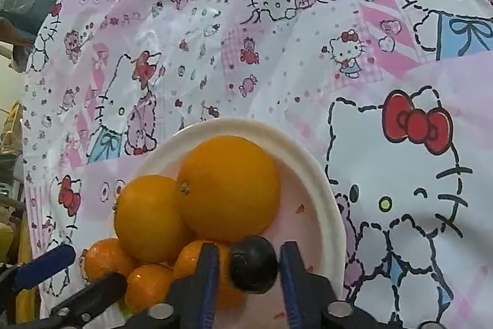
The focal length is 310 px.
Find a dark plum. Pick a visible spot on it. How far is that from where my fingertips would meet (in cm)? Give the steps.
Where the fingertips would meet: at (250, 260), depth ≈ 12.9 cm
Dark plum: at (253, 265), depth ≈ 11.3 cm
Ahead = object depth − fingertip depth = 11.3 − 12.9 = -1.6 cm
Right of the fingertips ≈ 0.1 cm
Down from the fingertips ≈ -0.2 cm
Distance = √(ahead² + right² + down²) = √((-1.6)² + 0.1² + (-0.2)²) = 1.6 cm
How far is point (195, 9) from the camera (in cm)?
28.6
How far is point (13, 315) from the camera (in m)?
1.142
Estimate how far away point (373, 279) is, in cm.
13.9
